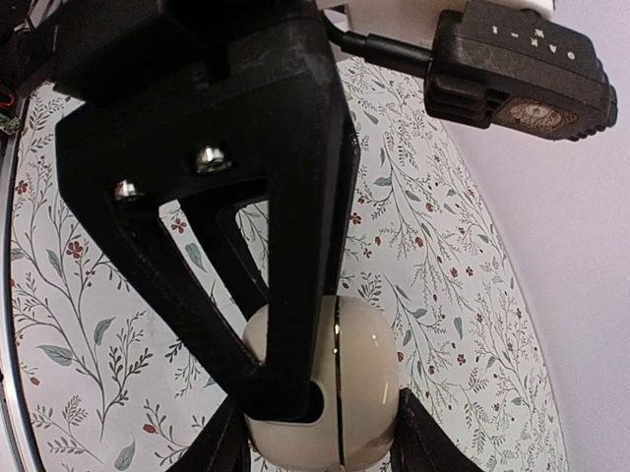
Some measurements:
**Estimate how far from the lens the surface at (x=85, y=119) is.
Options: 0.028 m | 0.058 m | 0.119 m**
0.058 m

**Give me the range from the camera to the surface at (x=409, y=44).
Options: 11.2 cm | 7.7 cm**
7.7 cm

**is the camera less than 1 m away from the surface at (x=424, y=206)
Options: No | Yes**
Yes

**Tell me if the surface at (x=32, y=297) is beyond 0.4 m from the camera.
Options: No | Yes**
No

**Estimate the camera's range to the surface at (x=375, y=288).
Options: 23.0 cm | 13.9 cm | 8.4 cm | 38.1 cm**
38.1 cm

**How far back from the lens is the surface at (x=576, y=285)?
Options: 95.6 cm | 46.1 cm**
46.1 cm

